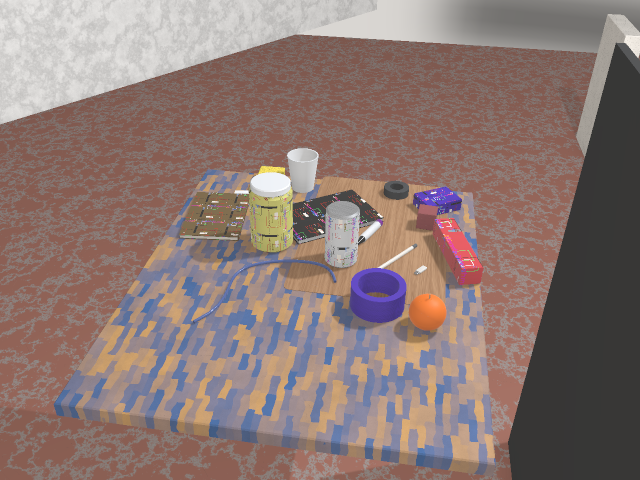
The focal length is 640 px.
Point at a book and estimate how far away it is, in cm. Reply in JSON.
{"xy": [215, 216], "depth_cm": 143.0}
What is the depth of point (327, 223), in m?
1.248
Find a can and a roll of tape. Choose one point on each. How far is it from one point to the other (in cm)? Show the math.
Can: at (341, 234), depth ≈ 124.1 cm
Roll of tape: at (380, 285), depth ≈ 121.7 cm
Gap in the image plane ≈ 12.1 cm
Depth gap = 124.1 - 121.7 = 2.4 cm
Distance = √(gap in the image plane² + depth gap²) = √(12.1² + 2.4²) = 12.3 cm
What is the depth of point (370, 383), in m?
1.032
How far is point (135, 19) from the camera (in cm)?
442.5
